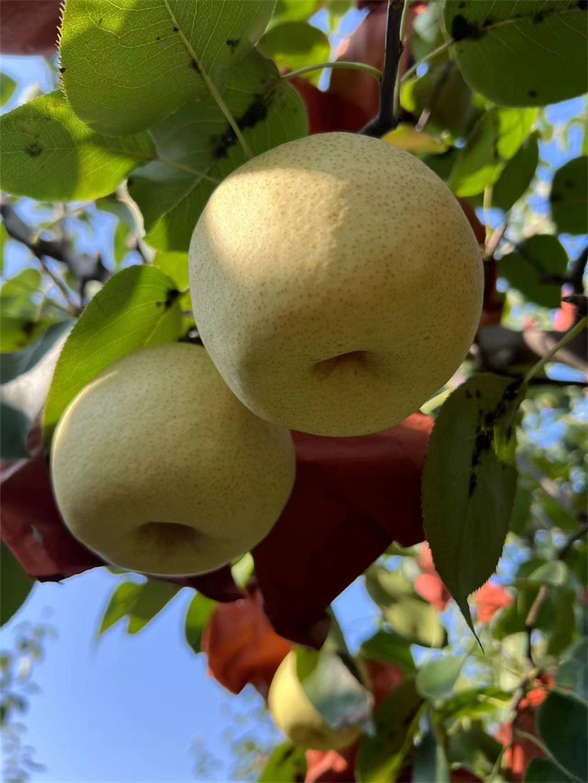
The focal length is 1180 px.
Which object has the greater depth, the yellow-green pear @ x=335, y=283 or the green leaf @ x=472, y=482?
The green leaf
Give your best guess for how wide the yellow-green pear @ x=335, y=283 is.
84 mm
